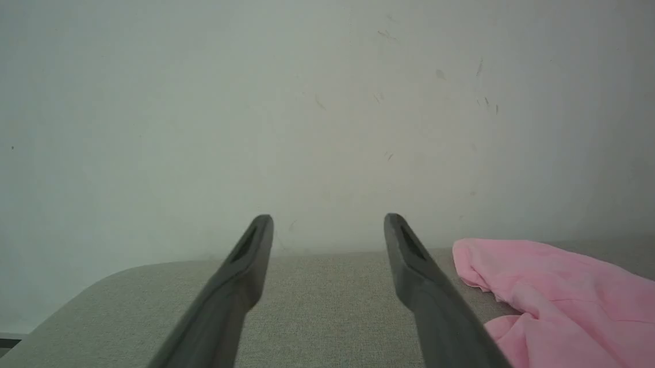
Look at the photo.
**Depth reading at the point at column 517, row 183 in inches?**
18.8

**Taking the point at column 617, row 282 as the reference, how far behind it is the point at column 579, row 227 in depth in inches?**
10.6

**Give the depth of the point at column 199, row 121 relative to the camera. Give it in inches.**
17.5

